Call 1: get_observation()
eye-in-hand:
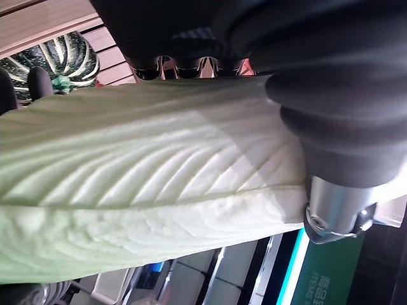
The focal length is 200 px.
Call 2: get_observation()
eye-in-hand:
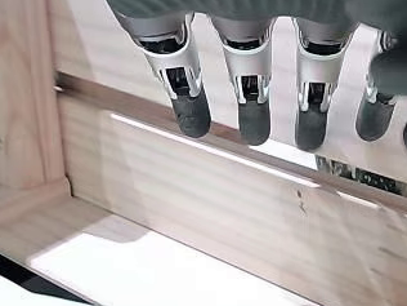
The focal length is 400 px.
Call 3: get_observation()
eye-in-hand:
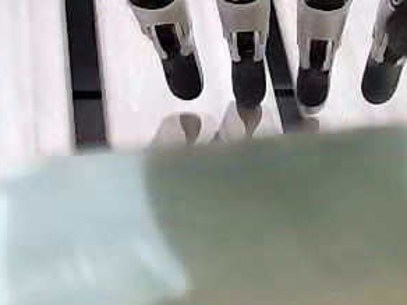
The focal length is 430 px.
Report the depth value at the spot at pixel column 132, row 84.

0.215 meters

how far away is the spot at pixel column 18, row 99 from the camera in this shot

0.204 meters

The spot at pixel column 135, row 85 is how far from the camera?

0.215 meters

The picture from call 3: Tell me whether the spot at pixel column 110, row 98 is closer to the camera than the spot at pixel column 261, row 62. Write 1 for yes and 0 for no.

0

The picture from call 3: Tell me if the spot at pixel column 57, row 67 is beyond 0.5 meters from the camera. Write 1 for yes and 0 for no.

0

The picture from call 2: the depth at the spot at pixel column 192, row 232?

0.314 meters

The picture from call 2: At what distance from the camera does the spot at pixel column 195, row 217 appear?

0.309 meters

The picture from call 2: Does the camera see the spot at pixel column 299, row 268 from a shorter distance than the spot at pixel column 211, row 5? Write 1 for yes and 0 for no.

0

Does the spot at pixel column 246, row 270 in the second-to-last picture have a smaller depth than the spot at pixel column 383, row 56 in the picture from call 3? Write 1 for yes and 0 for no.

0

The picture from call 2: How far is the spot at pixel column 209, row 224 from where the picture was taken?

0.302 meters

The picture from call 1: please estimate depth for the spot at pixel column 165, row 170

0.085 meters

